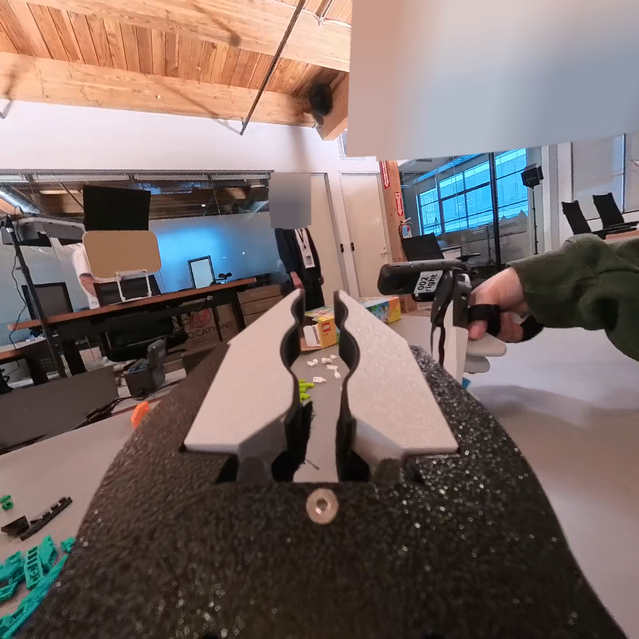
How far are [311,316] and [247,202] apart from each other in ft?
12.832

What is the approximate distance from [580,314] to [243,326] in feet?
6.542

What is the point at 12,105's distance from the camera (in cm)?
268.6

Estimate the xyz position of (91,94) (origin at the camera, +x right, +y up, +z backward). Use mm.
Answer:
(-2490, 2457, -2921)

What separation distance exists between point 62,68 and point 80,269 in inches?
96.30

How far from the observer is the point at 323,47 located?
9.566 feet

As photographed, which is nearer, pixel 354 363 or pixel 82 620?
pixel 82 620

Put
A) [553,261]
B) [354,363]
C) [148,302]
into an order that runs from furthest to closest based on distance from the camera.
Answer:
1. [148,302]
2. [553,261]
3. [354,363]

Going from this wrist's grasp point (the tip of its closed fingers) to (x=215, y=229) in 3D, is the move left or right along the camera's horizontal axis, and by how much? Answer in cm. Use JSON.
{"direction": "left", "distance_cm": 147.6}

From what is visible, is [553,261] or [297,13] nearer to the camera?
[553,261]

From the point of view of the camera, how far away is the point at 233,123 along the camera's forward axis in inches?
147.20

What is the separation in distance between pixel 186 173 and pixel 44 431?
3980 mm

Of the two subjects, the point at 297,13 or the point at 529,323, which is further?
the point at 297,13

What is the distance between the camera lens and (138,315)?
62.14 inches

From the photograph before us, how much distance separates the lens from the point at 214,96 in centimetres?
352.2

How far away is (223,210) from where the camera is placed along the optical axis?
383.9 centimetres

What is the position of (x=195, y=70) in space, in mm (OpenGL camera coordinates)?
(-1500, 3002, -3235)

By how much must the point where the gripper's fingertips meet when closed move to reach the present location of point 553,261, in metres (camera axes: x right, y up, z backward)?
(0.250, 0.047, -0.134)

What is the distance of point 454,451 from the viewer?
0.207ft

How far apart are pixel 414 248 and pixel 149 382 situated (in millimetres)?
2683

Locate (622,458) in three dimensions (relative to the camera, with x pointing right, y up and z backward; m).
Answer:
(0.218, -0.100, -0.193)

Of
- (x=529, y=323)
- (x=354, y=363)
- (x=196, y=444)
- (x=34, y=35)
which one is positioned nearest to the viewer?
(x=196, y=444)

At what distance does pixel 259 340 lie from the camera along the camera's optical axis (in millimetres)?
97

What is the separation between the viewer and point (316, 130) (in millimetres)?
4377

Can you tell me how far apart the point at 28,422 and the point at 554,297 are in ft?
2.659

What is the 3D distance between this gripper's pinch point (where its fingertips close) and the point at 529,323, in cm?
29.0

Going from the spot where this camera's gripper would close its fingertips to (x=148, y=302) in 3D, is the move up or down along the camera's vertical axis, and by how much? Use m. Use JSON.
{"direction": "up", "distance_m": 0.079}
